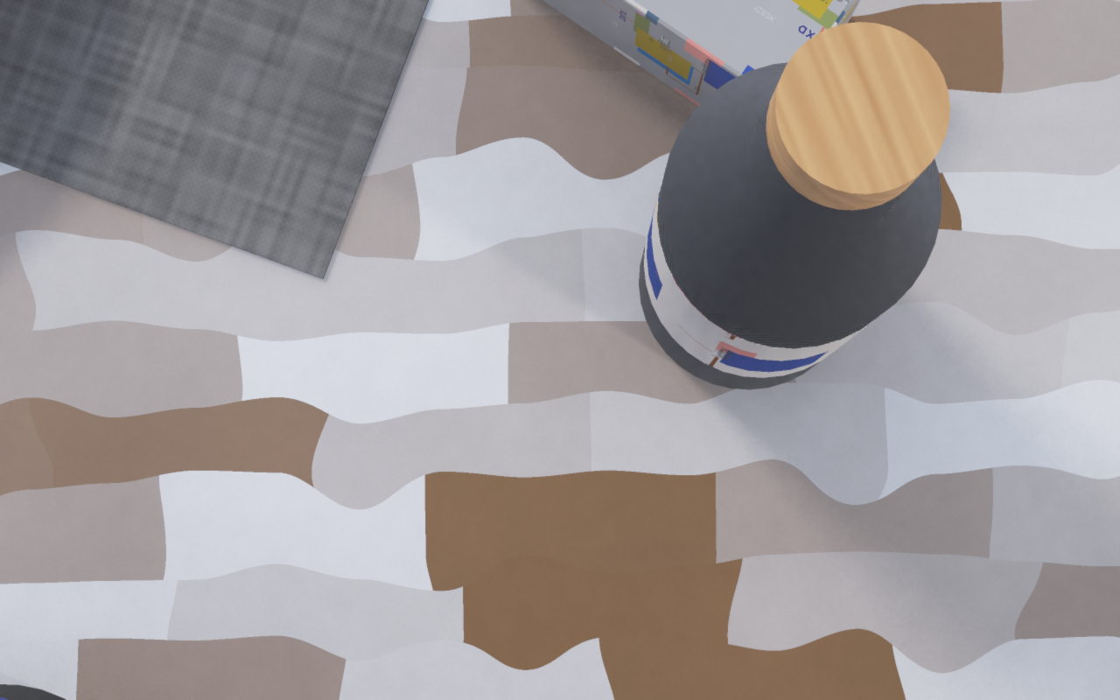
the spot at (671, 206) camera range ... 0.458 m
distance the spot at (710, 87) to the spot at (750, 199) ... 0.157 m
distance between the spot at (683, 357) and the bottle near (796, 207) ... 0.178 m
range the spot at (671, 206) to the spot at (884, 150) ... 0.094 m
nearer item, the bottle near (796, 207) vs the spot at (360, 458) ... the bottle near (796, 207)
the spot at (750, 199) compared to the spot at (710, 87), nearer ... the spot at (750, 199)
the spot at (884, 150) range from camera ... 0.369 m
